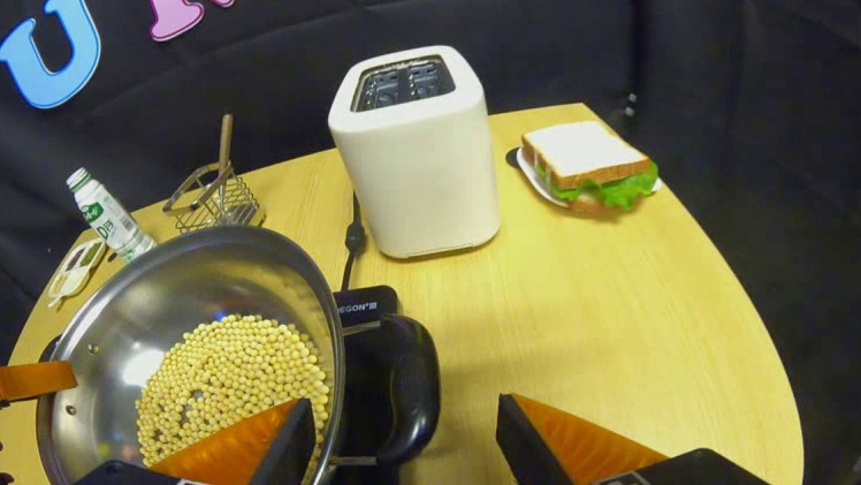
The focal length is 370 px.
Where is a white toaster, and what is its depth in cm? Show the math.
Pixel: (416, 152)
Opposite edges: (345, 166), (492, 138)
Size in the image = sqrt((492 - 345)**2 + (166 - 138)**2) = 150 px
Actual size ~ 11.7 cm
Depth = focal length * actual size / size in the image = 370 * 11.7 / 150 = 28.9 cm
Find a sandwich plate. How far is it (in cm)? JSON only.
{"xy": [586, 168], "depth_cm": 30.4}
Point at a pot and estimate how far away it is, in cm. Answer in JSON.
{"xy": [204, 364], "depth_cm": 24.9}
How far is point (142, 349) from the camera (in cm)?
26.0
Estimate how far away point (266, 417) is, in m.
0.124
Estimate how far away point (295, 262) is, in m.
0.212
